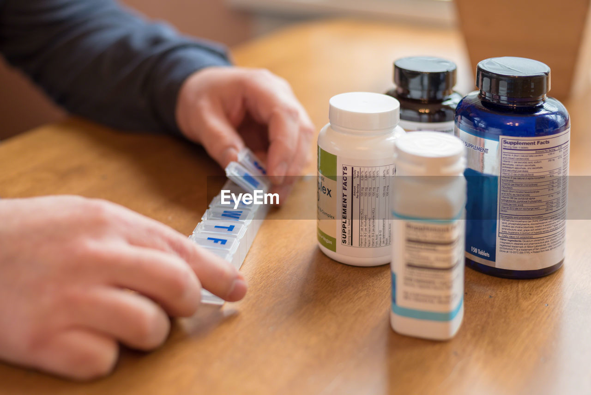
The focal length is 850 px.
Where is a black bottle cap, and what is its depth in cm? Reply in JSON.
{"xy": [513, 80], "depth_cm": 47.9}
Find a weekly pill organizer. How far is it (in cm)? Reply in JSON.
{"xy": [232, 217], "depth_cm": 57.1}
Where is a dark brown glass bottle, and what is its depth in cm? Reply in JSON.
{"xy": [425, 93], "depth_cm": 55.8}
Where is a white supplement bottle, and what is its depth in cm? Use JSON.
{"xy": [427, 236], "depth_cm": 44.7}
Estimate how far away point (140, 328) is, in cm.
44.8
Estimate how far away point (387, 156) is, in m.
0.50
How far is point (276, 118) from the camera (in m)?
0.64
